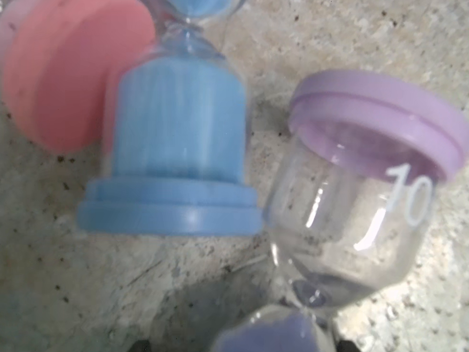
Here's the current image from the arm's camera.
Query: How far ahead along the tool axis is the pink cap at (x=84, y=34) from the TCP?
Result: The gripper's remaining advance to be level with the pink cap at (x=84, y=34) is 1.4 cm.
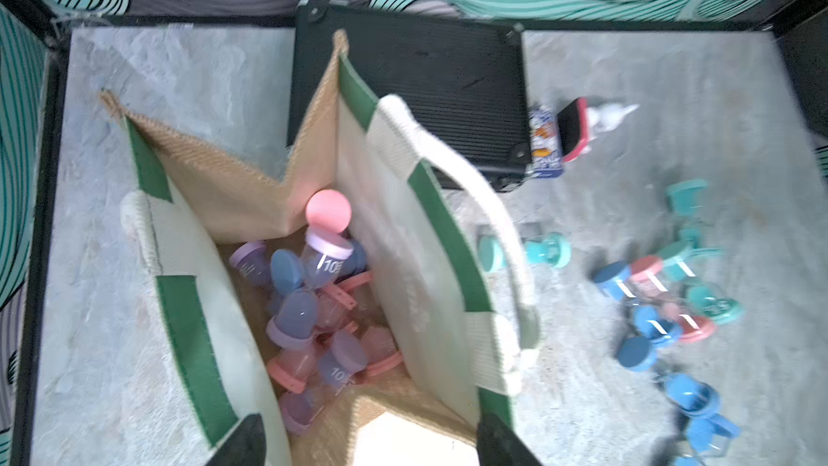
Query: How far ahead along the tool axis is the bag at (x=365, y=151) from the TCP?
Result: The gripper's remaining advance to be level with the bag at (x=365, y=151) is 17.4 cm.
